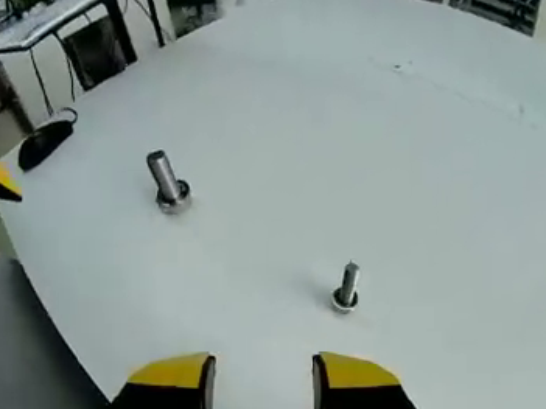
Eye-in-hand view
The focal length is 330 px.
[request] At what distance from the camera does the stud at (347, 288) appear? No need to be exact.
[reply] 22 cm
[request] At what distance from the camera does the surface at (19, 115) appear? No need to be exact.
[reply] 274 cm
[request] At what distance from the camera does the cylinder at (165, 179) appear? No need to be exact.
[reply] 29 cm
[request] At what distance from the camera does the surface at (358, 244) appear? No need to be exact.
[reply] 28 cm
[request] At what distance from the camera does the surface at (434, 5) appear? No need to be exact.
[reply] 80 cm
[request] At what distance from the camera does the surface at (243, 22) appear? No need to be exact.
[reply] 71 cm
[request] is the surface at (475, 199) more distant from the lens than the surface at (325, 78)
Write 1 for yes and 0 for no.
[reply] 0
